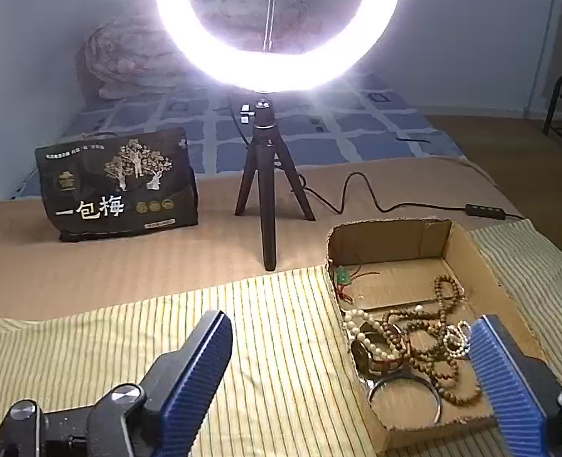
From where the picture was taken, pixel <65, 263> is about 19.7 inches away.
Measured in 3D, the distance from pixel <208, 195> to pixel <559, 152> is 68.8 inches.
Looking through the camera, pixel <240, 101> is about 41.0 inches away.
